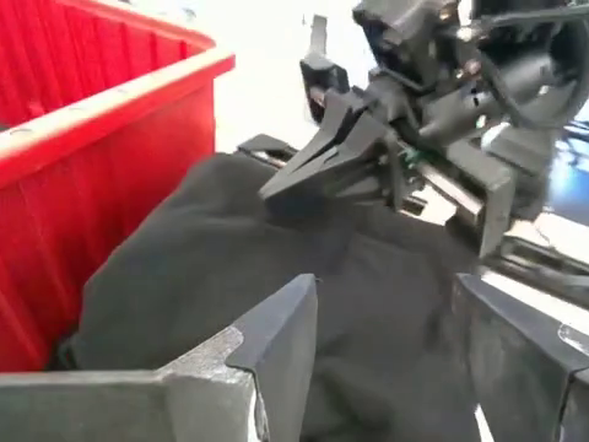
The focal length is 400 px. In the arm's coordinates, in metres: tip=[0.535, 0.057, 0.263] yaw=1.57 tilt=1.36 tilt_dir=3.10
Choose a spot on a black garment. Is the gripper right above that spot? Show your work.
Black garment: pixel (410, 393)
Spot straight below the gripper: below the picture
Gap right in the picture ≈ 0.054 m
Gap up in the picture ≈ 0.067 m
Picture right, in the arm's axes = (cos(yaw), sin(yaw)) = (cos(1.57), sin(1.57)) = (0.001, 1.000)
Picture up, in the arm's axes = (-sin(yaw), cos(yaw)) = (-1.000, 0.001)
Move = gap right * picture right + gap up * picture up = 0.054 * (0.001, 1.000) + 0.067 * (-1.000, 0.001) = (-0.067, 0.054) m
Target = tip + move = (0.535, 0.057) + (-0.067, 0.054) = (0.468, 0.111) m
Length of the move = sqrt((-0.067)^2 + 0.054^2) = 0.086 m
Lined up (within 0.02 m)? 0.086 >= 0.02, so no
